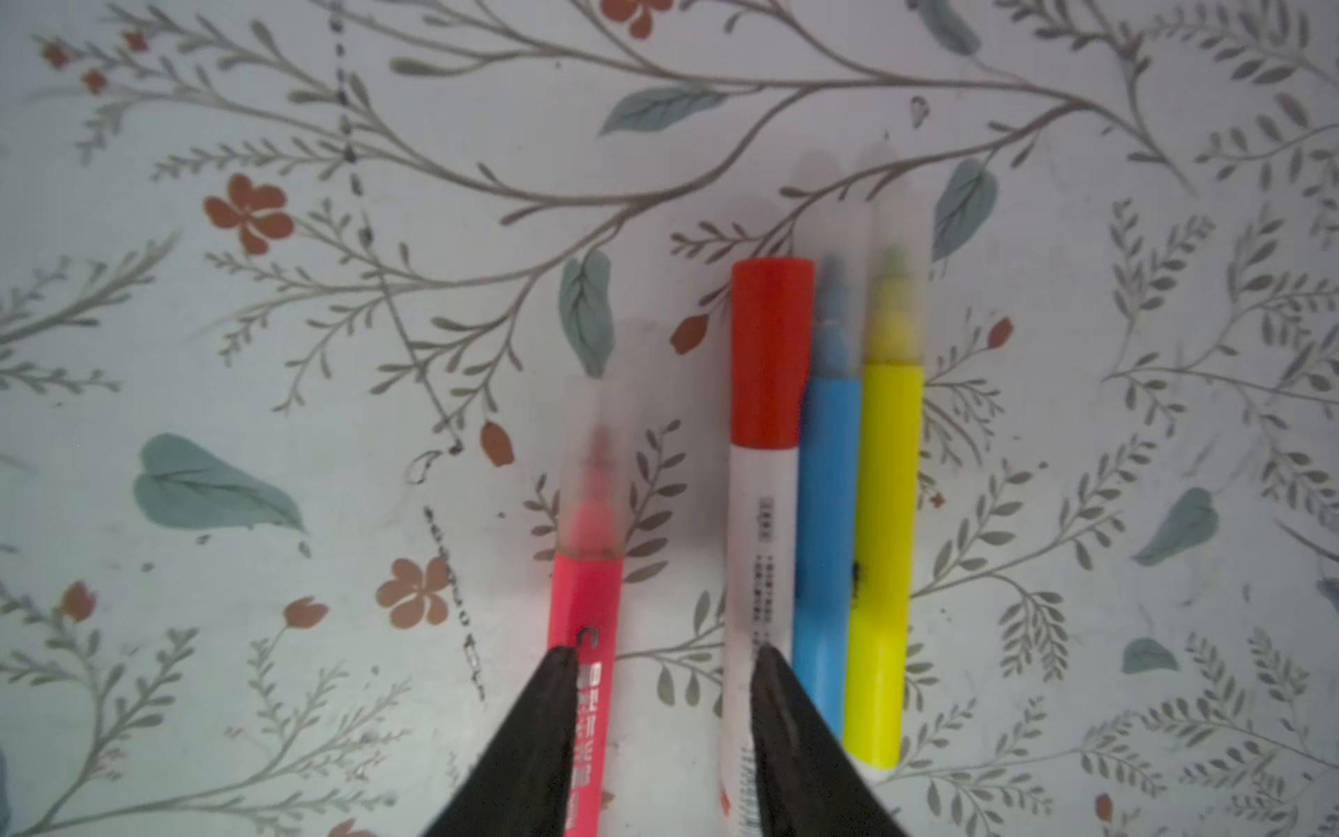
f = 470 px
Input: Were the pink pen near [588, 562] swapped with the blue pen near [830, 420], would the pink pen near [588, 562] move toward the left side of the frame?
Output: No.
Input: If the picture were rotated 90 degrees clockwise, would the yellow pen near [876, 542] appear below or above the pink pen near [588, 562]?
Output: Below.
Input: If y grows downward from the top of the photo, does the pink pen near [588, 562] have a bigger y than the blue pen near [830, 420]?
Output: Yes.
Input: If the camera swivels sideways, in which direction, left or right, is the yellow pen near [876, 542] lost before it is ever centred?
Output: Left.
